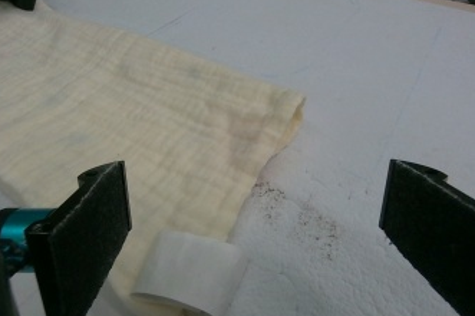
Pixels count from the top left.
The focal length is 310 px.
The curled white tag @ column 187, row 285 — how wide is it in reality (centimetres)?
4 centimetres.
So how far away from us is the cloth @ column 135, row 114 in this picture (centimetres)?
20 centimetres.
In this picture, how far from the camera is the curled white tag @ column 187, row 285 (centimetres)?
12 centimetres.
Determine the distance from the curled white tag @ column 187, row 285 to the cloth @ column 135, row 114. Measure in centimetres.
12 centimetres.
